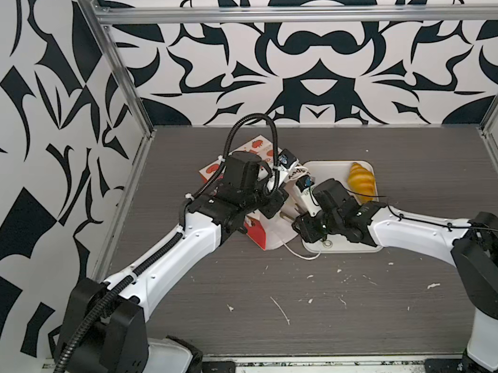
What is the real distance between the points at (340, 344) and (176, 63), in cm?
89.7
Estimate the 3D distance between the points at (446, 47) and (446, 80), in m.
0.129
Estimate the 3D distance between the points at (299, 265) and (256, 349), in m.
0.217
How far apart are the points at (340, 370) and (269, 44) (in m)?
0.858
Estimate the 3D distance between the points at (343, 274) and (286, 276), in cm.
14.5
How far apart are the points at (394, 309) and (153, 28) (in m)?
0.976
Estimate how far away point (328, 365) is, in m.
0.781
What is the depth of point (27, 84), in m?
0.740
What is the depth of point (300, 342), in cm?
80.2
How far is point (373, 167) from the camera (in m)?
1.099
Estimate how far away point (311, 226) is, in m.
0.814
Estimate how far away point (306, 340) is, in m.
0.803
